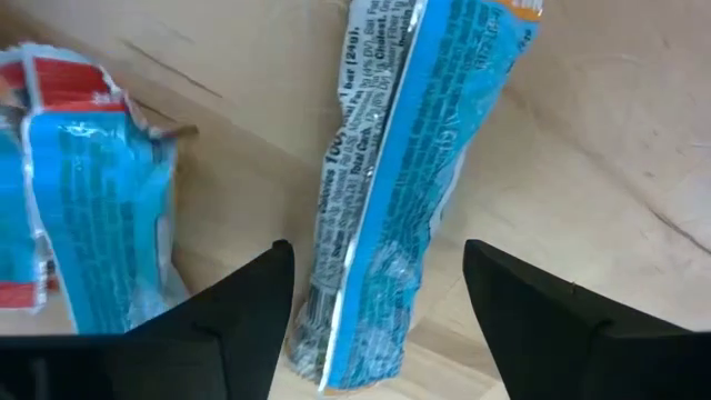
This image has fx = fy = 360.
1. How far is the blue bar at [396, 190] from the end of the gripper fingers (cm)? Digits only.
3.6
